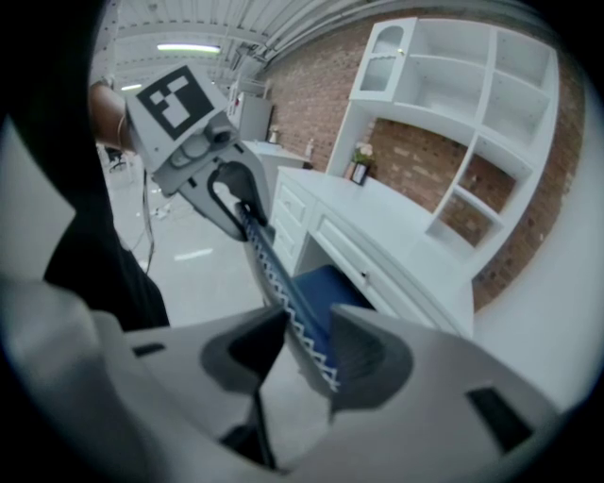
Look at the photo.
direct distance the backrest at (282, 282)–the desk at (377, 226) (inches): 16
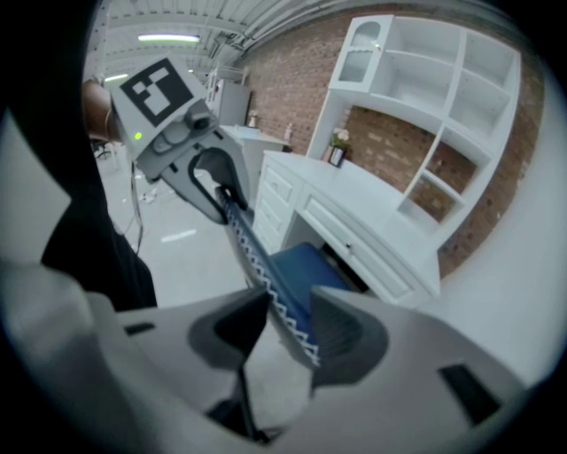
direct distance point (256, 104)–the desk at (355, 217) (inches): 103
